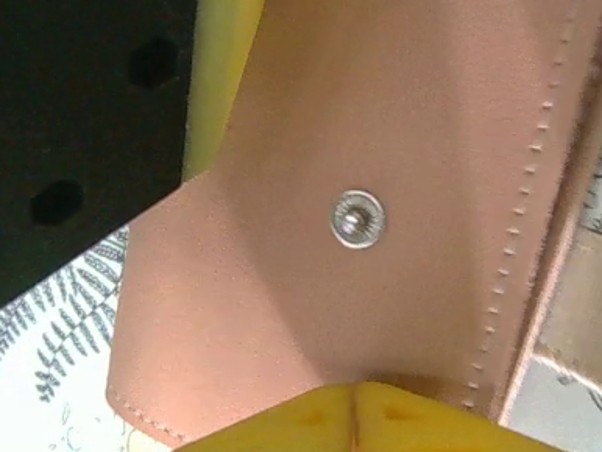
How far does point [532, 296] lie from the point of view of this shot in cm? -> 8.6 centimetres
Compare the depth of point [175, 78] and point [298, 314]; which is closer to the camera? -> point [175, 78]
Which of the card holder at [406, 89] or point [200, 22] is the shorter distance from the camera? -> point [200, 22]
